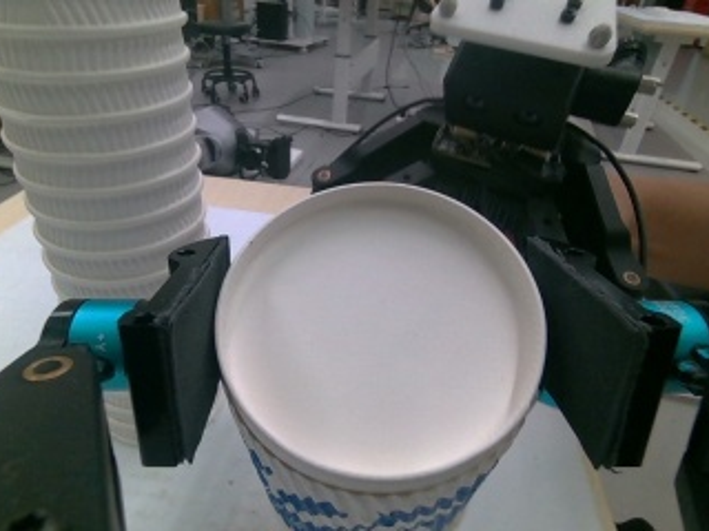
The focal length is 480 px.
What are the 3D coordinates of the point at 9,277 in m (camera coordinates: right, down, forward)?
(-0.294, 0.010, 0.394)

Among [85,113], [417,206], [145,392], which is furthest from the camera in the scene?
[85,113]

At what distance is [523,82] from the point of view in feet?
0.494

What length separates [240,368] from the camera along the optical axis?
86 millimetres

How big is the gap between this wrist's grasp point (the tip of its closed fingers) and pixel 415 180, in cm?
8.0

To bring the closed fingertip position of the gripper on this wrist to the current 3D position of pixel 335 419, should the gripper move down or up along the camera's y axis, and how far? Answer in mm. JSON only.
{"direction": "down", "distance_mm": 24}

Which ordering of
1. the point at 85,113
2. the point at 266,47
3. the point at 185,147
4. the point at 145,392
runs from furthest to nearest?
1. the point at 266,47
2. the point at 185,147
3. the point at 85,113
4. the point at 145,392

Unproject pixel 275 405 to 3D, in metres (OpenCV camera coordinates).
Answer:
(-0.014, 0.024, 0.083)

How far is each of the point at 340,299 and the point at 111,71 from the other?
13.9 centimetres

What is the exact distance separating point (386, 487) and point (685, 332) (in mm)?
55

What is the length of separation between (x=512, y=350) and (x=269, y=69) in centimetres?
431.5

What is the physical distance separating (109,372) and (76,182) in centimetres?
13.8

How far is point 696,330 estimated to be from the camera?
8.1 cm

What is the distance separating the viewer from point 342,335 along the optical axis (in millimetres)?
89

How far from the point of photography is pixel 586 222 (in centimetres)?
17.5

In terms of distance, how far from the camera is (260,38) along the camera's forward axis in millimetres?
4443

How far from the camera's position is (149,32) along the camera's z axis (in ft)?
0.569

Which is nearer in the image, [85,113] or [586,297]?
[586,297]

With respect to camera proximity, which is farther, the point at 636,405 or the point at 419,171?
the point at 419,171

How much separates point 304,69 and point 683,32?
8.987 feet

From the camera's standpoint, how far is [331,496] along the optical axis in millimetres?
80

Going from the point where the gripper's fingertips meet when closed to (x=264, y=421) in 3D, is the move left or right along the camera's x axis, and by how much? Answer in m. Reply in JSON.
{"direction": "left", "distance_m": 0.020}

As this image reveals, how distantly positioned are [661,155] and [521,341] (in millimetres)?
3401

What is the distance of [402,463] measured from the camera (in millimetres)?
78

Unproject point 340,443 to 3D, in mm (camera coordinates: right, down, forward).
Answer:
(-2, 30, 80)

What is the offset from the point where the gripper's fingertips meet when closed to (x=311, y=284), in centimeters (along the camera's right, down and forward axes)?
(-1.3, 0.2, -1.8)

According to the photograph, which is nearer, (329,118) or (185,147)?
(185,147)
